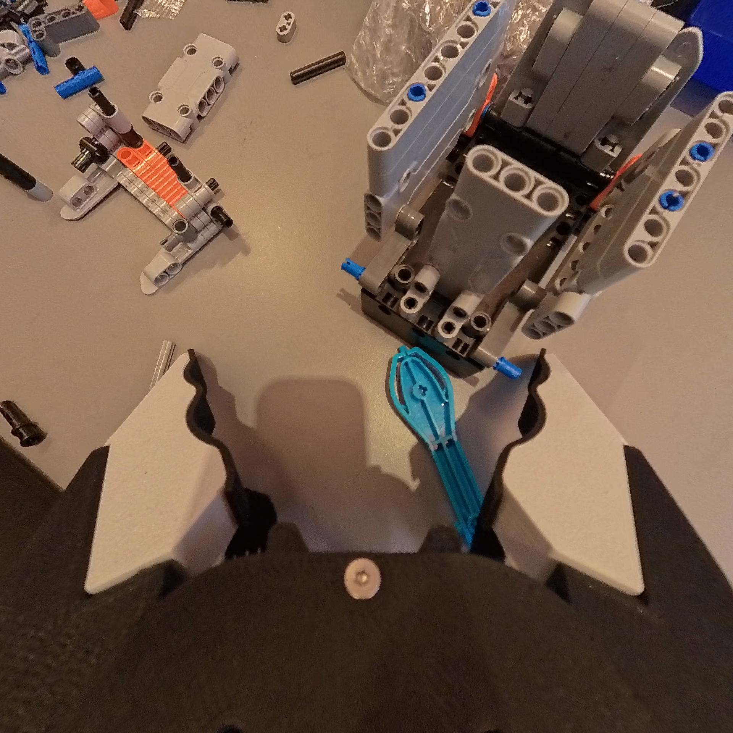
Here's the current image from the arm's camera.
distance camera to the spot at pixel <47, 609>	0.049 m
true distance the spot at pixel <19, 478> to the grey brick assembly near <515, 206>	0.202 m
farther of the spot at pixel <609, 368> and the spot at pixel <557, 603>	The spot at pixel <609, 368>
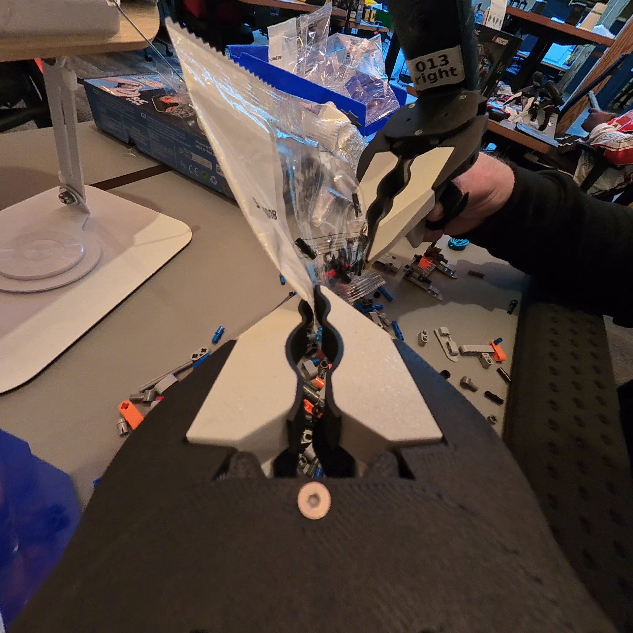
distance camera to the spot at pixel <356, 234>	0.170 m
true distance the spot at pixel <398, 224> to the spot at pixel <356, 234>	0.039 m
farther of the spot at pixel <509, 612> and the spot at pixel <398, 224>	The spot at pixel <398, 224>
